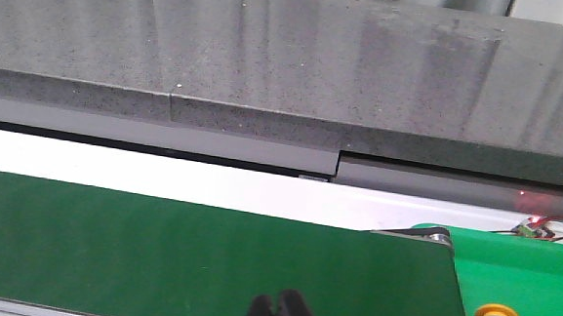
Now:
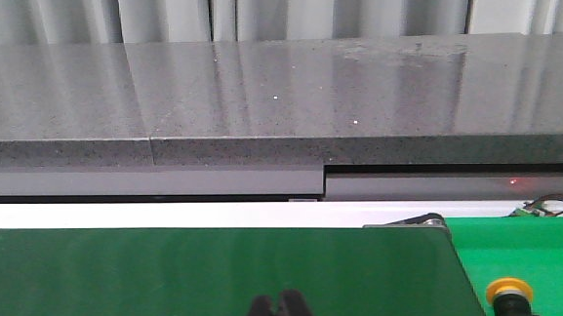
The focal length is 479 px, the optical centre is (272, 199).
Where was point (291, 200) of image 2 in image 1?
[301, 176]
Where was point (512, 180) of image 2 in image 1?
[522, 193]
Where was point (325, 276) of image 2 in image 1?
[326, 281]
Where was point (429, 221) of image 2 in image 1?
[436, 236]
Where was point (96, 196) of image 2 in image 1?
[107, 140]
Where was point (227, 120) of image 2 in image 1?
[250, 85]
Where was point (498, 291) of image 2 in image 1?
[486, 315]
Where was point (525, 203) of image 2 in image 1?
[530, 219]
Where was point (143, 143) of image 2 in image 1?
[163, 99]
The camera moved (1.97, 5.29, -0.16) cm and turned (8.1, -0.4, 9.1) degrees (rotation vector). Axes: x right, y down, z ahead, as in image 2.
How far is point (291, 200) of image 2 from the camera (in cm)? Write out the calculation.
In image 1: (301, 176)
Lens distortion: small
Corrected for the turn = (301, 176) rotated by (-8.1, 0.4, -9.1) degrees = (306, 239)
Disparity in y = 239 − 200 = 39 px
Pixels from centre = 239 − 199 = 40 px
Depth = (focal length × move down − pixels from centre × move ahead) / disparity = (479 × 5.29 − 40 × (-0.16)) / 39 = (2533.91 − (-6.4)) / 39 = 2540.31 / 39 = 65.1 cm
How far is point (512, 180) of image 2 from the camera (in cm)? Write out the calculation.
In image 1: (522, 193)
Lens distortion: small
Corrected for the turn = (522, 193) rotated by (-8.1, 0.4, -9.1) degrees = (528, 221)
Disparity in y = 221 − 180 = 41 px
Pixels from centre = 221 − 199 = 22 px
Depth = (focal length × move down − pixels from centre × move ahead) / disparity = (479 × 5.29 − 22 × (-0.16)) / 41 = (2533.91 − (-3.52)) / 41 = 2537.43 / 41 = 61.9 cm
